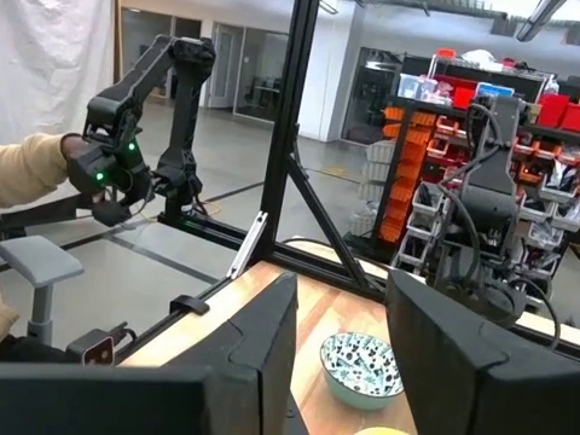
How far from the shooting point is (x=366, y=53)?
510.7cm

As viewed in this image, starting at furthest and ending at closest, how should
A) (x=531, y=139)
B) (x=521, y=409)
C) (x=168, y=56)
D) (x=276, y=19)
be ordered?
(x=276, y=19)
(x=531, y=139)
(x=168, y=56)
(x=521, y=409)

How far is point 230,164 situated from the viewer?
4.55 meters

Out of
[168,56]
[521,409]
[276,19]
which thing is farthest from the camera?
[276,19]

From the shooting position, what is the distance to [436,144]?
8.536ft

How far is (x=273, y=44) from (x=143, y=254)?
369.0cm

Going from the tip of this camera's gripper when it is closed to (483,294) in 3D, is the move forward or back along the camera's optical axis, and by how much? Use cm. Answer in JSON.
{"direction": "forward", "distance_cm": 33.8}

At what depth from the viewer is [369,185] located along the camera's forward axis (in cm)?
317.8

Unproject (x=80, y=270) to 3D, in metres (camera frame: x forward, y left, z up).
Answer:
(0.881, 0.472, -0.119)

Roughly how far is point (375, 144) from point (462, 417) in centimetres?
314.6

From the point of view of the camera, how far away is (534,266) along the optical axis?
2.16 metres

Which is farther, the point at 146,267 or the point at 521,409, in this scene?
the point at 146,267

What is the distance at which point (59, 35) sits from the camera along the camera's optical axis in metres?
2.41

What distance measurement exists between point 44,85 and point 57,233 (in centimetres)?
98.5

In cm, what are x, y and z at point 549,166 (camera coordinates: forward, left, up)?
(202.5, -139.2, 27.6)

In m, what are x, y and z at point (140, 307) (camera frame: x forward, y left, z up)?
(2.100, 0.803, -0.486)

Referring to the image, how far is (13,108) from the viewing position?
224.5 centimetres

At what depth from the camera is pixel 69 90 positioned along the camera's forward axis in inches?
100.77

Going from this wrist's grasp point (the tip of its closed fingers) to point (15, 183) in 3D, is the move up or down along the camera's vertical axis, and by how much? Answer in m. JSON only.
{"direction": "up", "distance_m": 0.075}

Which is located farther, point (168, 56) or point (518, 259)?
point (518, 259)

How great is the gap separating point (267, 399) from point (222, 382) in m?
0.03

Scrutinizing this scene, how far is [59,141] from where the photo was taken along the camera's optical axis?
24.27 inches

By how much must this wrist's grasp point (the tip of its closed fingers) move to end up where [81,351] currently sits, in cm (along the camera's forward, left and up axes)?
(34.4, 25.6, -13.6)

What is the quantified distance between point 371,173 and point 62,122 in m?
2.24

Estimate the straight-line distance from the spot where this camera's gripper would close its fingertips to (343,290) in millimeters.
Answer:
704

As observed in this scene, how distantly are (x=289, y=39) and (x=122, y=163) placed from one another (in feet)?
1.29
